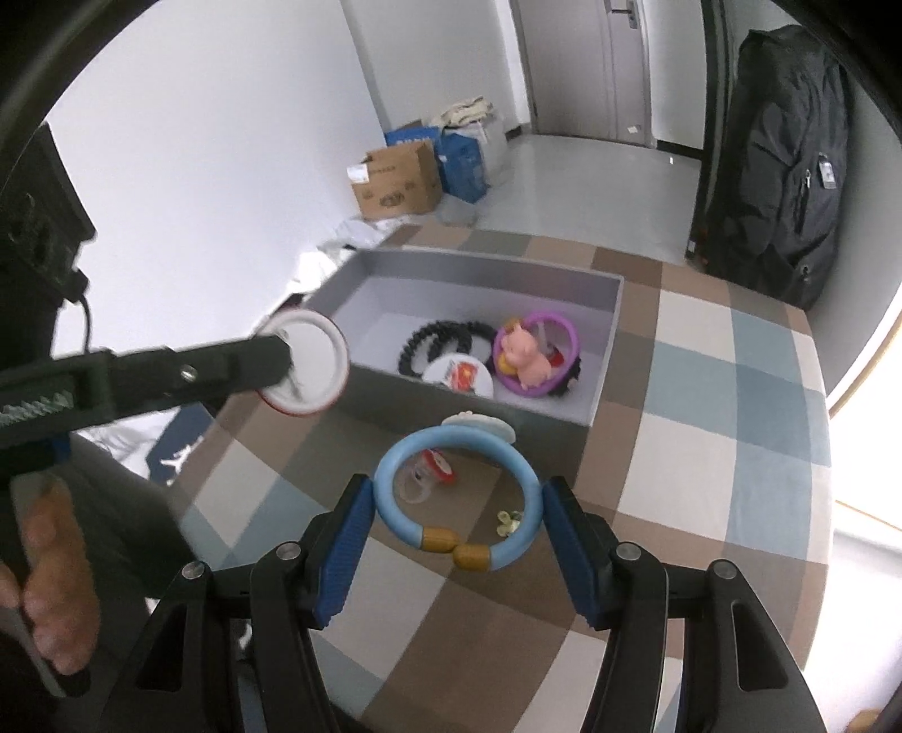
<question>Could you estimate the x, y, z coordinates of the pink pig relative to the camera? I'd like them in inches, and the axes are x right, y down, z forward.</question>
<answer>[1.3, -1.0, 7.4]</answer>
